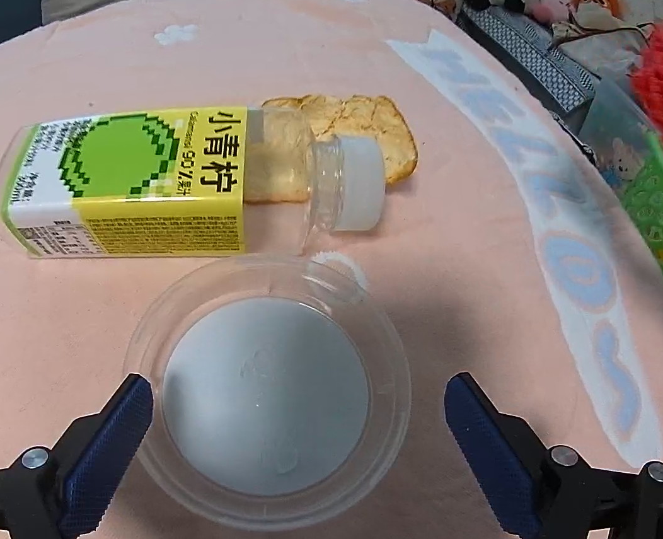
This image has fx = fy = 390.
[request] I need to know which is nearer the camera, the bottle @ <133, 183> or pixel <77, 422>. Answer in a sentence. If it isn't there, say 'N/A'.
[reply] It looks like pixel <77, 422> is nearer.
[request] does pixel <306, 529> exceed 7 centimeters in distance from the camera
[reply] Yes.
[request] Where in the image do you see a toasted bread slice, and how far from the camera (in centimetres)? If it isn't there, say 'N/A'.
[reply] <360, 120>, 17.1 centimeters
